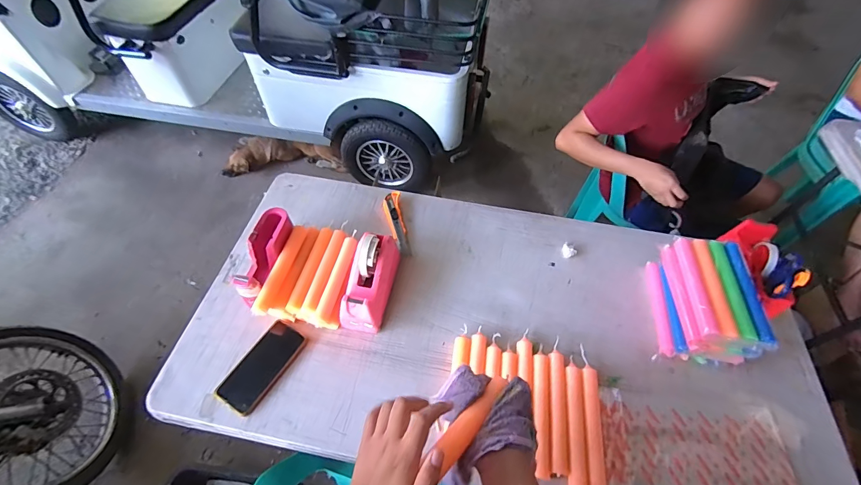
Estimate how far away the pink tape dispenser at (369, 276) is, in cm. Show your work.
Edge pixels: (385, 235), (357, 331)
Physical size ≈ 19.4 cm
Size in pixels = √((385 - 357)² + (331 - 235)²) = 100 px
Focal length ≈ 390 px
Distance = focal length × physical size / size in pixels = 390 × 19.4 / 100 = 75.7 cm
